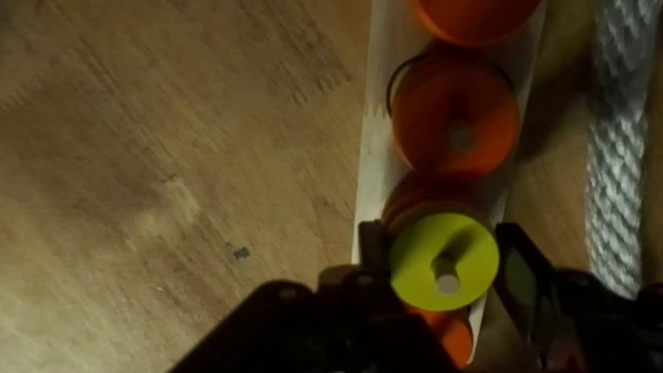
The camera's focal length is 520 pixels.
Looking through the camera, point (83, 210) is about 201 mm away.
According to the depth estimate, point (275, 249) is 205 mm from the camera.
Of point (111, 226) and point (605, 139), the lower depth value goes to point (605, 139).
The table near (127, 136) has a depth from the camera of 188 mm.
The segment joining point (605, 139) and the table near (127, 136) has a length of 166 mm.
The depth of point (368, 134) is 179 mm.
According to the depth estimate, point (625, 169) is 173 mm from the camera.
